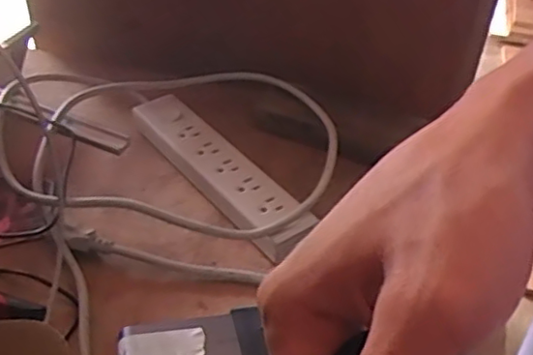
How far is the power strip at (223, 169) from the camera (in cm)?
60.6
